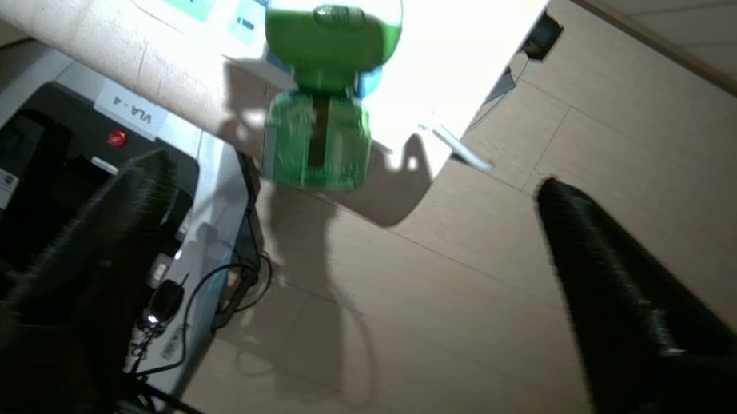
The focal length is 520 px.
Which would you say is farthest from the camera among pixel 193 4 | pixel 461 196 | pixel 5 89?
pixel 461 196

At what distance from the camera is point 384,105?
302mm

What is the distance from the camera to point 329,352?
1213 millimetres

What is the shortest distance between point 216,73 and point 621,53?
3.631 feet

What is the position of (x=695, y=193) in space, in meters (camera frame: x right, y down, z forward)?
(0.725, -0.030, 1.234)

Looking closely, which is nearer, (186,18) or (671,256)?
(186,18)

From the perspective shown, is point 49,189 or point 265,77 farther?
point 49,189

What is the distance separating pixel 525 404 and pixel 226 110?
1.165 m

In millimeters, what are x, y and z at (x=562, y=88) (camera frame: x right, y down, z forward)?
(414, -257, 1165)

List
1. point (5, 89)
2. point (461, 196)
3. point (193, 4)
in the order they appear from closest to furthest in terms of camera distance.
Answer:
point (193, 4) < point (5, 89) < point (461, 196)

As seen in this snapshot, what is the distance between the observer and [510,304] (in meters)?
1.202

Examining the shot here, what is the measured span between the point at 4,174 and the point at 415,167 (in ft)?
2.465

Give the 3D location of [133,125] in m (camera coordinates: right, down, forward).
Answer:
(-0.360, -0.124, 0.756)

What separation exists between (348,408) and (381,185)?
105.5 centimetres

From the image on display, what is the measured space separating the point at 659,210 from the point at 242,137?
1.178m

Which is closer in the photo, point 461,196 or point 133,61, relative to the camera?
point 133,61

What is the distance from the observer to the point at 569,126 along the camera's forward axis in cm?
117.8

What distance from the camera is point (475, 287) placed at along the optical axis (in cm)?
119.0

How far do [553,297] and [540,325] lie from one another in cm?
6.9

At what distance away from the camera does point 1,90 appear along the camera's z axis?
70.7 cm

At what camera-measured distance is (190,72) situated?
28.1cm

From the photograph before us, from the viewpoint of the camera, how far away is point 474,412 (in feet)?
4.062

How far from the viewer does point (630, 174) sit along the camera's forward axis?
3.981 ft
